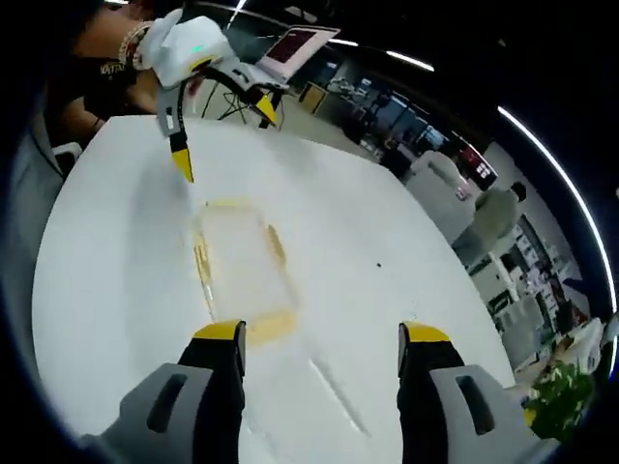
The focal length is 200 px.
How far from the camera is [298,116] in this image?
12.656ft

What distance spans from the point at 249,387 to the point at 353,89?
6121 millimetres

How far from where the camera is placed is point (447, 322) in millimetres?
397

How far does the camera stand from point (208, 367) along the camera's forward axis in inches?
2.38

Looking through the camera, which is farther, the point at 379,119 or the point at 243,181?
the point at 379,119

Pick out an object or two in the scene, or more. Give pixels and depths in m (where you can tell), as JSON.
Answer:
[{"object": "laptop", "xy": [300, 43]}, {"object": "container", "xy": [240, 261], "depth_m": 0.247}, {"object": "plant", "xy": [561, 401]}]

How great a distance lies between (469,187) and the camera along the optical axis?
8.012ft

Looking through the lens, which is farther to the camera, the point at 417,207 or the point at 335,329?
the point at 417,207

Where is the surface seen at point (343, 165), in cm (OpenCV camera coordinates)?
(9.4, -23.9, 67.5)

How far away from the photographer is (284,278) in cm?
26.5

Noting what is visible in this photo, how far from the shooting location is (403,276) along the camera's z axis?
1.370 ft

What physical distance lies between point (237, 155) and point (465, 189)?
10.870 feet

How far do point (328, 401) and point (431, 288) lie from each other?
1.307 feet

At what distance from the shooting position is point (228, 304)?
0.669 feet

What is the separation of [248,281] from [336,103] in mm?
5822

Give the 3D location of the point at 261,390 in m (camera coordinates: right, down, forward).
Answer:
(-0.056, 0.157, 0.157)

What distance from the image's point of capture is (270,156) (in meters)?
0.463
